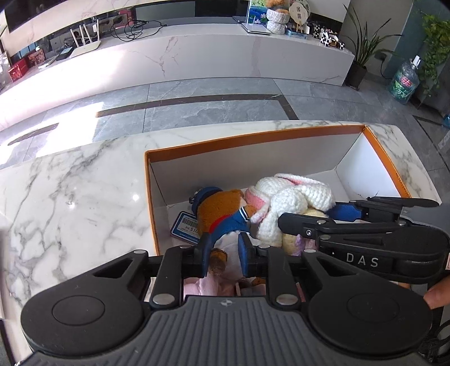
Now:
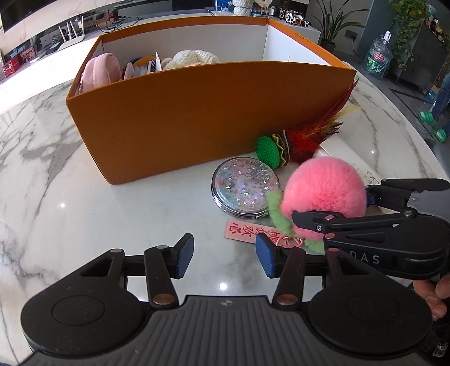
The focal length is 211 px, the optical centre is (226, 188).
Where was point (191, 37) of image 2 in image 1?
[277, 153]
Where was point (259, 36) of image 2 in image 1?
[347, 144]
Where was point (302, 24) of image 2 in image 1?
[337, 46]
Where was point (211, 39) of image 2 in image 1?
[299, 153]
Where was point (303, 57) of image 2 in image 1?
hidden
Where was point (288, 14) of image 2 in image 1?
[323, 33]
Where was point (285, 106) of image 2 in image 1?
hidden
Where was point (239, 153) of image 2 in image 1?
hidden
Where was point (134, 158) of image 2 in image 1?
hidden
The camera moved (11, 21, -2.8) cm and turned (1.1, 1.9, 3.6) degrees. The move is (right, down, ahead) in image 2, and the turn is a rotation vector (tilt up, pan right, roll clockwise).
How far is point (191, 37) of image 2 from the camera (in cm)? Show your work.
Match in image 1: (277, 153)
Lens distortion: too large to triangulate
Estimated depth ≈ 28.2 cm
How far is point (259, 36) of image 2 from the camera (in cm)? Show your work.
Match in image 1: (347, 144)
Lens distortion: too large to triangulate
Estimated depth ≈ 31.4 cm
